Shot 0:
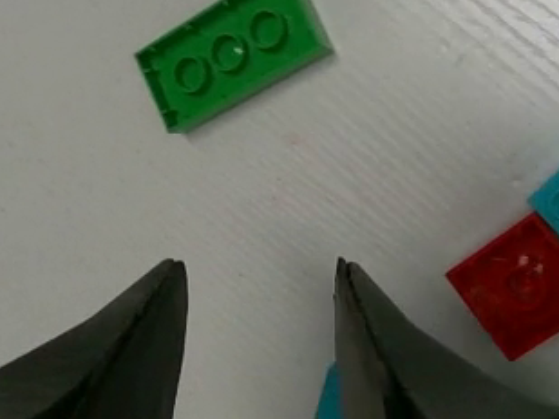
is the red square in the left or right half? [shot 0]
right

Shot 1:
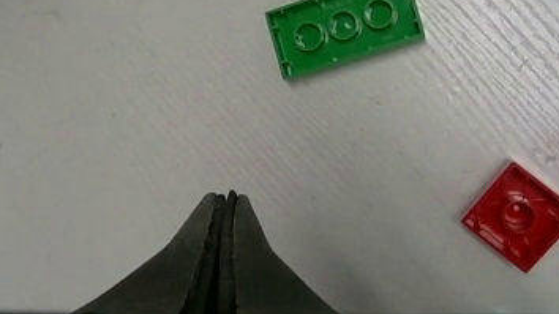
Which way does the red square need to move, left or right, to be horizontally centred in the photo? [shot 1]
left

